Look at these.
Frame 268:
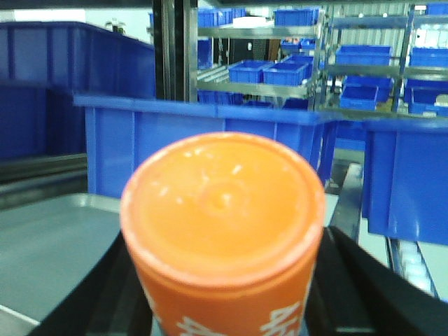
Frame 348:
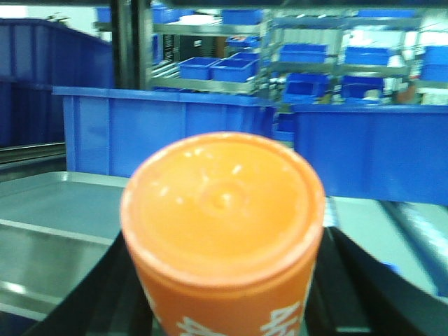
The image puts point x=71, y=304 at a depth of 77 mm.
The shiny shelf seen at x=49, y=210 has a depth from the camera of 447 mm.
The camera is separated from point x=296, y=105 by 600 mm.
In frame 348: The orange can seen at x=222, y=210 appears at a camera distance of 79 mm.
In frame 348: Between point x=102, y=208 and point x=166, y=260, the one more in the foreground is point x=166, y=260.
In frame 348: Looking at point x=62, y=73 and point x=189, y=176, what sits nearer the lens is point x=189, y=176.
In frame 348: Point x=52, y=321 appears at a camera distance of 71 mm.
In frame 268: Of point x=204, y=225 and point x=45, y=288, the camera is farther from point x=45, y=288.
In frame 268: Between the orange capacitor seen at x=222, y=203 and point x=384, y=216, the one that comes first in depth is the orange capacitor seen at x=222, y=203.
